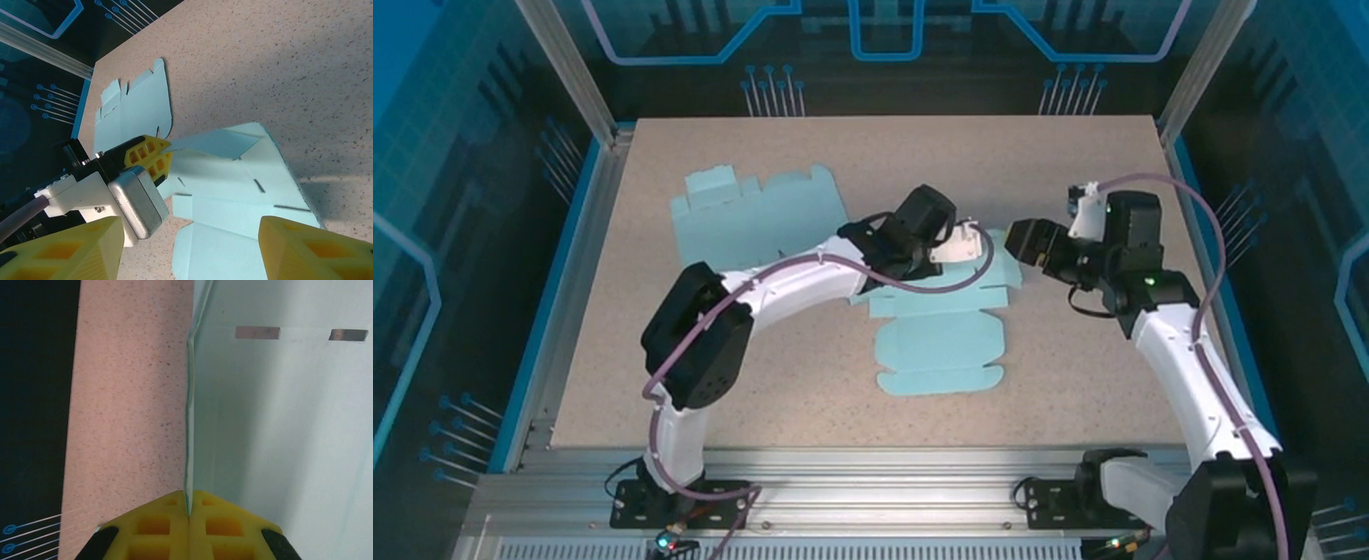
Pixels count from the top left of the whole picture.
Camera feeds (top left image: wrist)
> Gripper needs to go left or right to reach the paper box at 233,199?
right
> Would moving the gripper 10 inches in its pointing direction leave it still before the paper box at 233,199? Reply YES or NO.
NO
